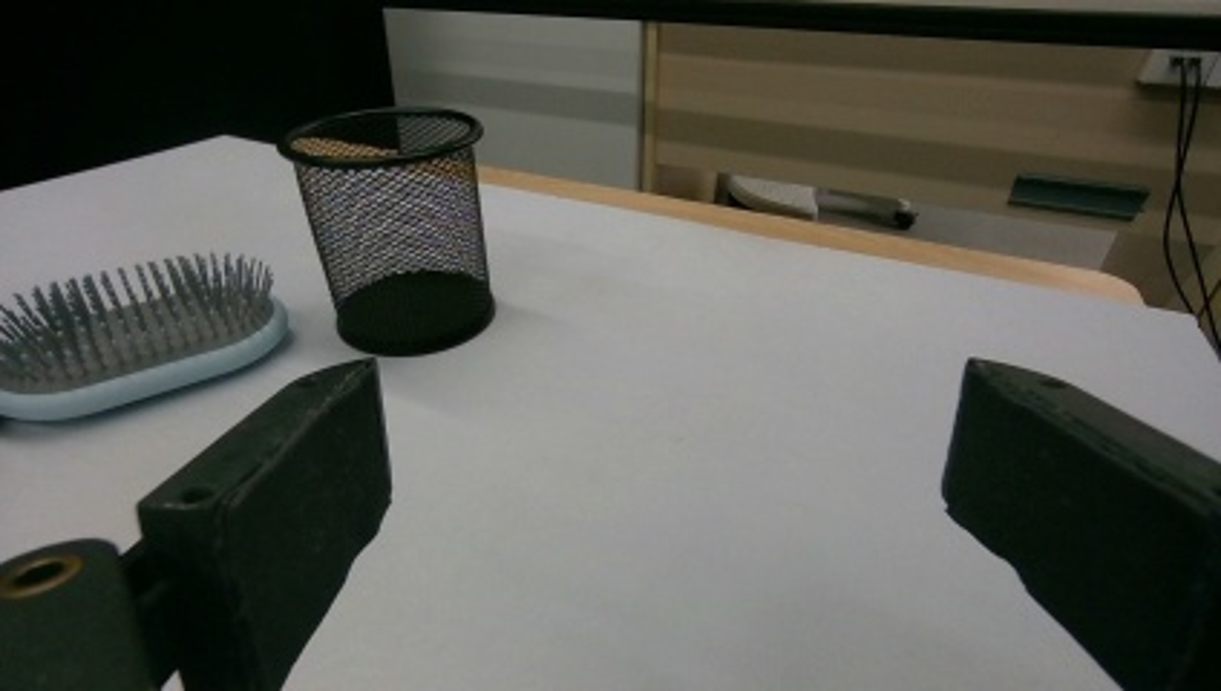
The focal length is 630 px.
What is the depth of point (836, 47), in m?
1.256
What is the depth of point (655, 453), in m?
0.246
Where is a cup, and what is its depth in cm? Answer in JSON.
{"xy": [390, 228], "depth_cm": 26.9}
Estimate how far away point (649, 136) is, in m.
1.521
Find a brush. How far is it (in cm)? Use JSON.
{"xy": [136, 346], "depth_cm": 27.6}
